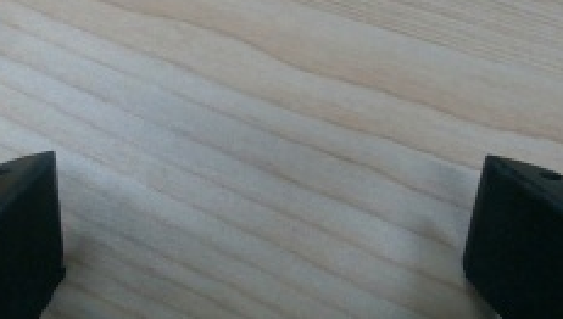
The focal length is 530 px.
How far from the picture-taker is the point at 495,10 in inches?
5.49

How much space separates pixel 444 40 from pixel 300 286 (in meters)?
0.07

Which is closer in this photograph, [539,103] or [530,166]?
[530,166]

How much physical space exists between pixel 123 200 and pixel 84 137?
1.8cm

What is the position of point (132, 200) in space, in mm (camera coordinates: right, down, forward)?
(-30, 8, 104)

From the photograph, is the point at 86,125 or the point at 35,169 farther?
the point at 86,125

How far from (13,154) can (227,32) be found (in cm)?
5.7

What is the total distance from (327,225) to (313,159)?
0.01 metres

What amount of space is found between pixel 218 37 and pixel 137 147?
1.37 inches

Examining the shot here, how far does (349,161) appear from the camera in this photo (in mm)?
114

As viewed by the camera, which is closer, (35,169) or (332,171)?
(35,169)

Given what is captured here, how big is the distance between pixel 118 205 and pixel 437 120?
0.07 metres

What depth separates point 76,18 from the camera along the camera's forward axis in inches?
4.92

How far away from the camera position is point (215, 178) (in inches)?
4.27

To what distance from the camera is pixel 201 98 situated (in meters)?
0.12

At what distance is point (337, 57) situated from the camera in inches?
5.00

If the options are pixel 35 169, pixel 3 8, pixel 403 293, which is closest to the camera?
pixel 35 169

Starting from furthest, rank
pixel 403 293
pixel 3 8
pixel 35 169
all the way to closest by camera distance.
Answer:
1. pixel 3 8
2. pixel 403 293
3. pixel 35 169

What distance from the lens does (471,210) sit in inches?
4.40

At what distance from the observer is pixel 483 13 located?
0.456ft

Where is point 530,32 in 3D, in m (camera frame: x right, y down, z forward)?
(0.059, -0.031, 0.137)

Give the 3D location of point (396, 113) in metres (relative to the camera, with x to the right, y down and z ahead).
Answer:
(0.025, -0.010, 0.121)

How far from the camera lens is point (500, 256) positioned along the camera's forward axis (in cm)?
8.6
